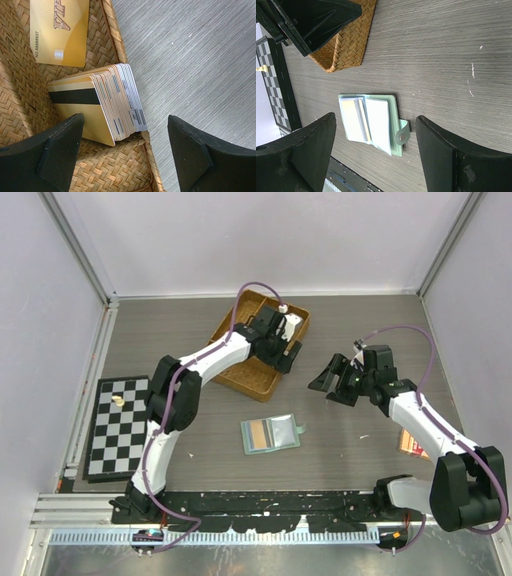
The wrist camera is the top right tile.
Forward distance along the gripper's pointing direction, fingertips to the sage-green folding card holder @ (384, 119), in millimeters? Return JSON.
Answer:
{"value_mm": 71}
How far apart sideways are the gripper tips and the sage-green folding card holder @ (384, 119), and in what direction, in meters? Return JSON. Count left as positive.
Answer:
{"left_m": -0.01}
